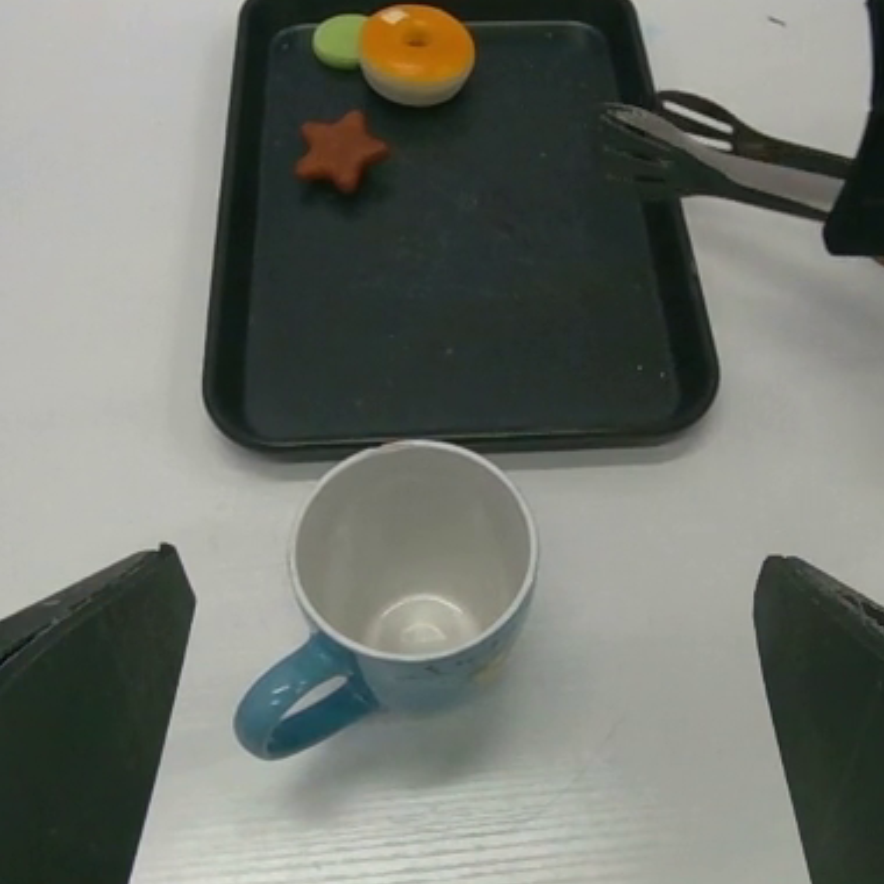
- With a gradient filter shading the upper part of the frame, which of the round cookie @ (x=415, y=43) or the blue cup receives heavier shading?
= the round cookie
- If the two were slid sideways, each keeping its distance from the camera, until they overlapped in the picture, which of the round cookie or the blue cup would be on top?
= the blue cup
